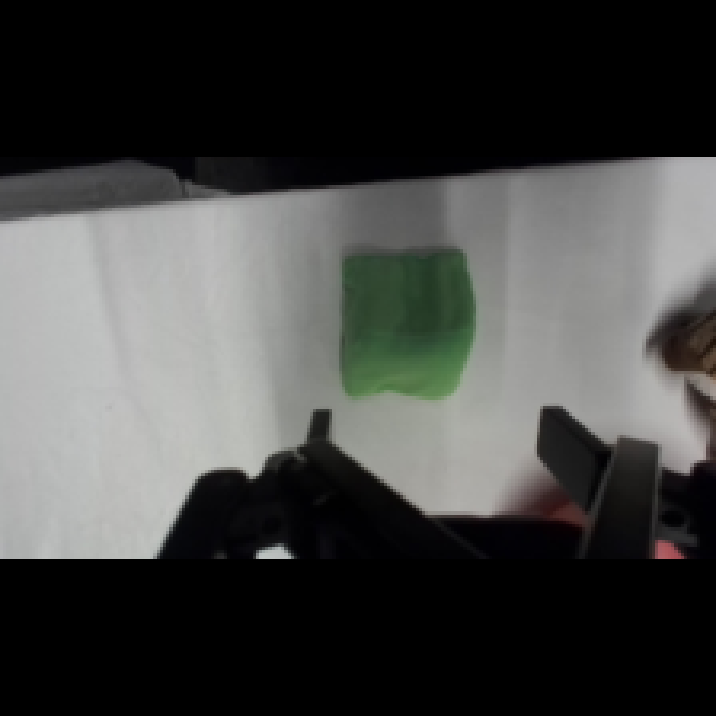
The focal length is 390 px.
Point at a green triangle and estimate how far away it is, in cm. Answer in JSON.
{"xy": [407, 321], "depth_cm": 22.6}
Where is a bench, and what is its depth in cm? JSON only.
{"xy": [161, 353], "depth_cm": 27.2}
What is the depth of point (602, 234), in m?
0.253
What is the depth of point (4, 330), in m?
0.267
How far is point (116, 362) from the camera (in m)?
0.273
